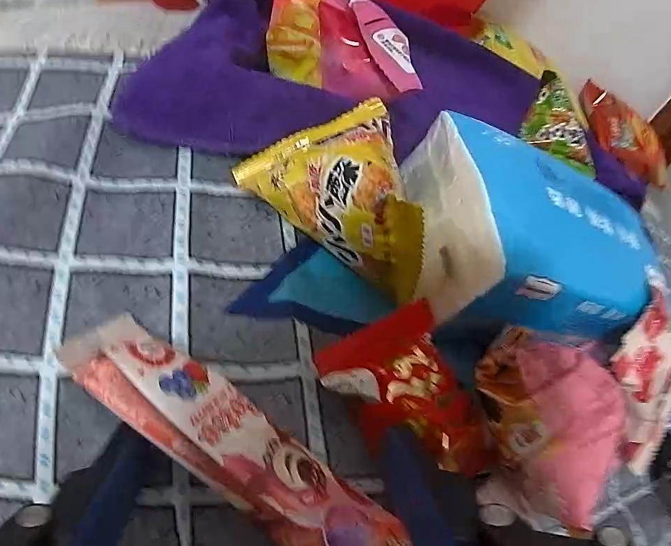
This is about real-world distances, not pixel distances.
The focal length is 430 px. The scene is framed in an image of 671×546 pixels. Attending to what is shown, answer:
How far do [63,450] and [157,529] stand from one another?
0.04 metres

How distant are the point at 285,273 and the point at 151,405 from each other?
0.08 m

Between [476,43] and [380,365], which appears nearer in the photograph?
[380,365]

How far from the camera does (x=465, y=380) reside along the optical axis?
0.15 m

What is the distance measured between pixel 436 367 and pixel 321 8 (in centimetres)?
16.4

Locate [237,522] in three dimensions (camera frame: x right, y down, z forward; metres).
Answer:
(-0.026, 0.070, 0.105)

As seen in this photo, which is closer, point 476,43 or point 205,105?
point 205,105

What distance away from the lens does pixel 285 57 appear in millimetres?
196

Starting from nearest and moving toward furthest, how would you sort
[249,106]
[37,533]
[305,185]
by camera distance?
[37,533] < [305,185] < [249,106]

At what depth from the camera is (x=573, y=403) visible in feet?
0.40

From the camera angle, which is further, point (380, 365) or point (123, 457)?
point (380, 365)

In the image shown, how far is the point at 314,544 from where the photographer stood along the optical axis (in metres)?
0.09

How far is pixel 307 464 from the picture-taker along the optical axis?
0.11m

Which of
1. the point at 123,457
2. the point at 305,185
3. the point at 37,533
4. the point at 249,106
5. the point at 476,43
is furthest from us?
the point at 476,43

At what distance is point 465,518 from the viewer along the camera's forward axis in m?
0.07

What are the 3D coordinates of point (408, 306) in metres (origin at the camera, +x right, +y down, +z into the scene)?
(0.027, 0.012, 0.155)

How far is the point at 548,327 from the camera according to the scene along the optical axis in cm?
16.3

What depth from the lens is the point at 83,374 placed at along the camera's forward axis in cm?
9.1

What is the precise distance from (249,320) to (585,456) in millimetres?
124

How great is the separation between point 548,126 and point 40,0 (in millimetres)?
409

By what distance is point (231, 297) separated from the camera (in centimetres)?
14.7

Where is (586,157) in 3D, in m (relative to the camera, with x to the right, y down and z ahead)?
(0.214, -0.100, 0.312)

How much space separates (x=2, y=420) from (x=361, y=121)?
0.540ft
